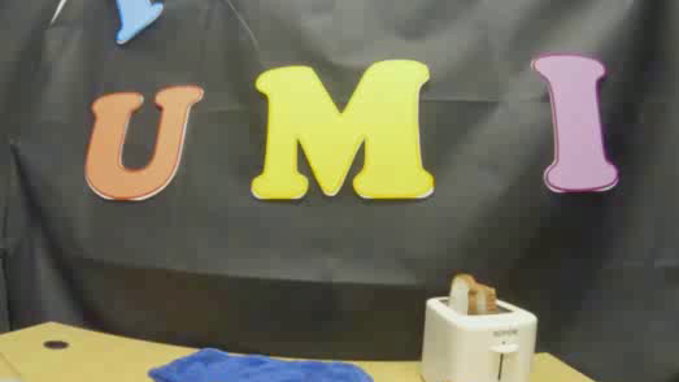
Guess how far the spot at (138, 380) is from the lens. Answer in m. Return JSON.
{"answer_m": 0.564}
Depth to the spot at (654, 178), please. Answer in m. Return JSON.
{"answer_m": 0.645}
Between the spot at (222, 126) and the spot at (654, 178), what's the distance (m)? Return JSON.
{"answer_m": 0.914}
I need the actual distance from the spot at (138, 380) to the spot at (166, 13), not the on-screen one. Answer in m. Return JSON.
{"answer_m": 0.998}
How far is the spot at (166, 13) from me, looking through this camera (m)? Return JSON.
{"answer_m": 0.958}
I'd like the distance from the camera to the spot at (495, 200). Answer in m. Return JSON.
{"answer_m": 0.716}
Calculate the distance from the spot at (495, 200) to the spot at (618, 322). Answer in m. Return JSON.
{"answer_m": 0.388}
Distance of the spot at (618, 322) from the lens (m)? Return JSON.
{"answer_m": 0.639}
